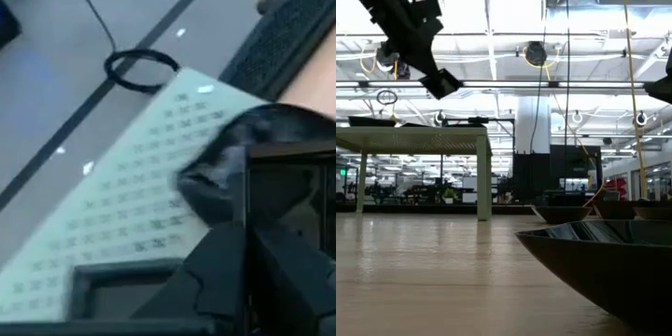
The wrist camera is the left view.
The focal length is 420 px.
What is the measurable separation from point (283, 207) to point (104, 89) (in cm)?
174.9

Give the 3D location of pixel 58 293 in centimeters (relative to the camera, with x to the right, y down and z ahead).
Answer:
(-6.3, 7.2, 25.0)

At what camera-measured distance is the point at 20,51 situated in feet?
7.12

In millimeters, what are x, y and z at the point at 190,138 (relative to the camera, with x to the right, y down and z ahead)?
(15, -19, 268)

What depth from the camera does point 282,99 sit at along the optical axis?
439 millimetres

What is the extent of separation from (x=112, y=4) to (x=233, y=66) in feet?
4.72

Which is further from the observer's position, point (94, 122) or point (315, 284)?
point (94, 122)

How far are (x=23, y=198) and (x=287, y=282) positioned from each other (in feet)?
5.58

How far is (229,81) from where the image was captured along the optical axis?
0.83m

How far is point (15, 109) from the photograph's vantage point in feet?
6.41

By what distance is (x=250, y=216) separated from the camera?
10.1cm

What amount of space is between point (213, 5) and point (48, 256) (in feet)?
5.77

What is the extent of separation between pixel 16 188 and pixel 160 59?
764 mm

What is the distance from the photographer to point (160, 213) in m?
0.25

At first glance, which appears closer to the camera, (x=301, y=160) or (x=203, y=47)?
(x=301, y=160)

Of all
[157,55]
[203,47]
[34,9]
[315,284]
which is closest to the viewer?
[315,284]

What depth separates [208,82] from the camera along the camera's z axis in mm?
286

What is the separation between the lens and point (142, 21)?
1.94 m

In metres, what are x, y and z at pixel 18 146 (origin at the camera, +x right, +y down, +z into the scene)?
(-0.624, -0.092, 1.826)

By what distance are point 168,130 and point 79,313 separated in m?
0.13

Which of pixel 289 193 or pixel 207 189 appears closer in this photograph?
pixel 289 193

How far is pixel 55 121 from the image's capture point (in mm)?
1818

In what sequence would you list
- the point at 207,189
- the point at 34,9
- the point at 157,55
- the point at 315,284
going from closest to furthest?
the point at 315,284 < the point at 207,189 < the point at 157,55 < the point at 34,9
